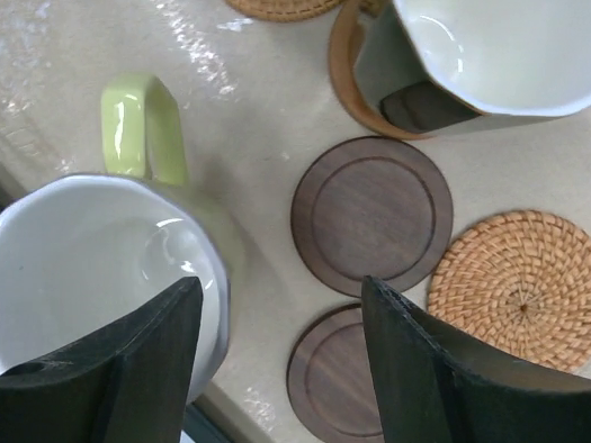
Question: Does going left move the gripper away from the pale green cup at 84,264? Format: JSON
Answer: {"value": false}

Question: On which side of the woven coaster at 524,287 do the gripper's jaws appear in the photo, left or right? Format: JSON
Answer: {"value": "left"}

